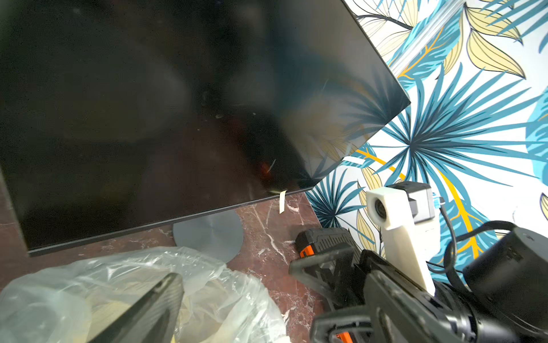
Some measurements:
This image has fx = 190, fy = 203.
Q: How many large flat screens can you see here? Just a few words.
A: One screen
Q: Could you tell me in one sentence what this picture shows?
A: A large dark screen stands on a reddish-brown marble-look surface beside a leaf-patterned wall, with a translucent plastic bag and dark robotic equipment in the foreground.
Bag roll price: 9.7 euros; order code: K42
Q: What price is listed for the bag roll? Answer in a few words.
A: 9.7 euros
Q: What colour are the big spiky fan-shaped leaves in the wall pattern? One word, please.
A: Blue
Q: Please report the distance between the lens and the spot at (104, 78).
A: 12.2 cm.
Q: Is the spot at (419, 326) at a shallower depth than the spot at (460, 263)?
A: Yes.
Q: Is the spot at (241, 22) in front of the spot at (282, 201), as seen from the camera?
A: Yes.
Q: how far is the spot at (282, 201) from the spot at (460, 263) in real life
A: 54.9 cm.
